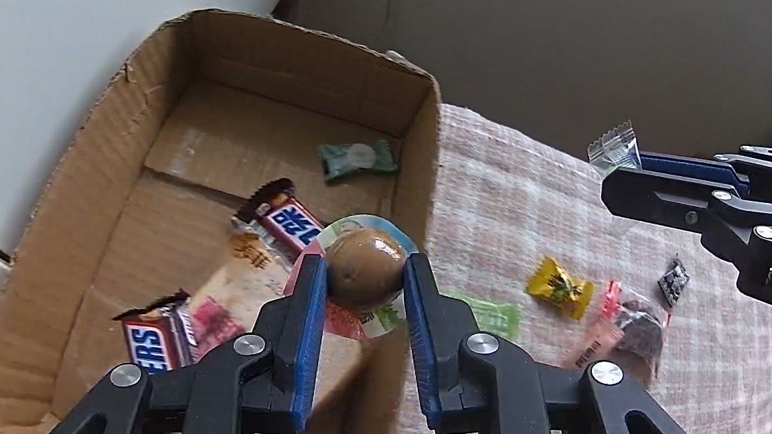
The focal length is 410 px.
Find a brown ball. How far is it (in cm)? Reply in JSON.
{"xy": [367, 260], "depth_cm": 12.0}
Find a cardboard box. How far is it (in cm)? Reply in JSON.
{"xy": [225, 103], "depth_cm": 26.2}
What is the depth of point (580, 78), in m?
0.70
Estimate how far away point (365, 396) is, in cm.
17.0
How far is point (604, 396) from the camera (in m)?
0.06
